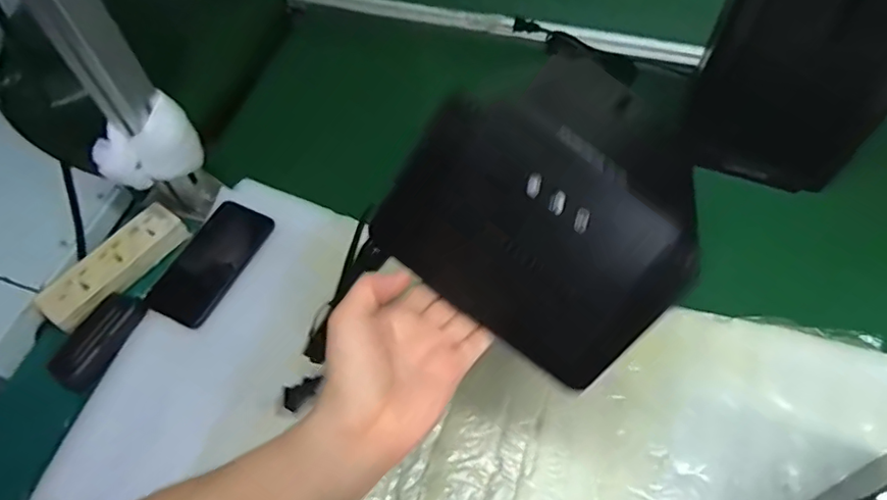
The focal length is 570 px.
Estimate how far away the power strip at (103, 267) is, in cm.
65.6
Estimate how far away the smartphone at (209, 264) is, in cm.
67.0
